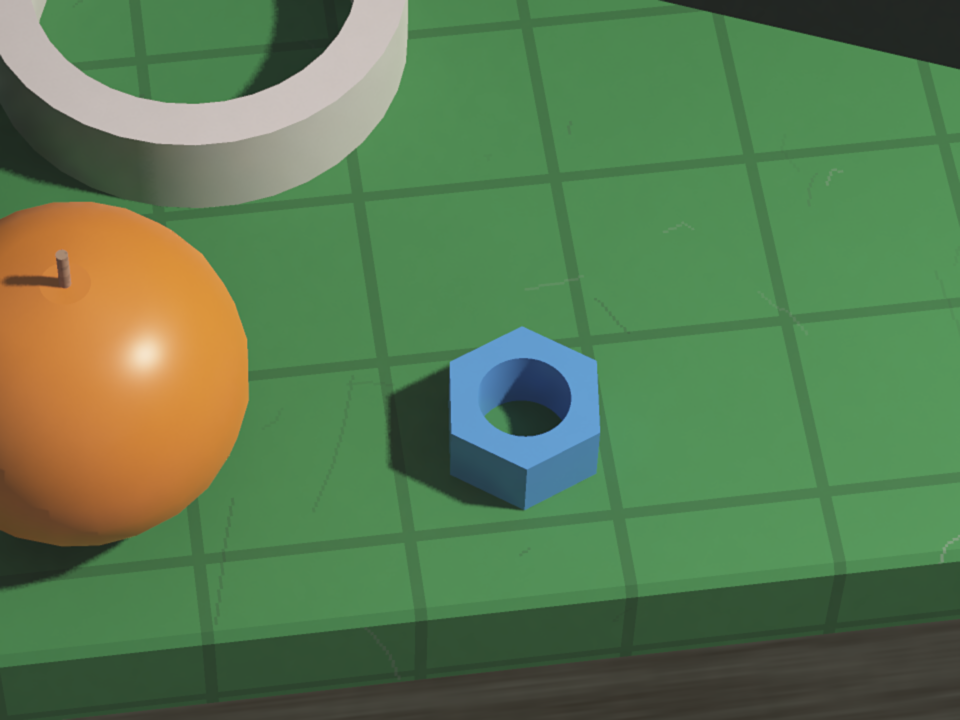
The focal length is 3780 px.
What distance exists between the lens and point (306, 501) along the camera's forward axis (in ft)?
2.705

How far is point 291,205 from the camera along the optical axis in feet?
2.849

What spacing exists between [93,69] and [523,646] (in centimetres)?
17.6

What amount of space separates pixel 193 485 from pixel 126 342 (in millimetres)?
38

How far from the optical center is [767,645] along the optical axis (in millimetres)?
1760

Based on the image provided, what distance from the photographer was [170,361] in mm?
773

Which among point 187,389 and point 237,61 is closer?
point 187,389

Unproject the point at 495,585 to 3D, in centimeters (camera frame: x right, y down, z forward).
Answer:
(0.3, 4.9, 81.4)

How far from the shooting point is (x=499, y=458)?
813 millimetres

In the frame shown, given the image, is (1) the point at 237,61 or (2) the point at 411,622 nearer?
(2) the point at 411,622

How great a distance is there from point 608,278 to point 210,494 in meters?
0.106

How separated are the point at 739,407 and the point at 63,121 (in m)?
0.165

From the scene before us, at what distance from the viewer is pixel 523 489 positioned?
818 millimetres

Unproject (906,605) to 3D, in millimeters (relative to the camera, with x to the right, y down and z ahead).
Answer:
(94, 54, 835)

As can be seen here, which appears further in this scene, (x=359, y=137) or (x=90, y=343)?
(x=359, y=137)

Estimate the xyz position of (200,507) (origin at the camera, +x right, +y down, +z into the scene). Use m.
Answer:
(-0.061, 0.032, 0.823)

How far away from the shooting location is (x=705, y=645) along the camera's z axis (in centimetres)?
83.8

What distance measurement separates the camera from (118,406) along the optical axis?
76.8cm

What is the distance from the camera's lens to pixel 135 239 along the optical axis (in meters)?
0.785

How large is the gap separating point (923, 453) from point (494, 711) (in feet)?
3.012

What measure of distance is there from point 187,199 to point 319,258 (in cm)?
3.4
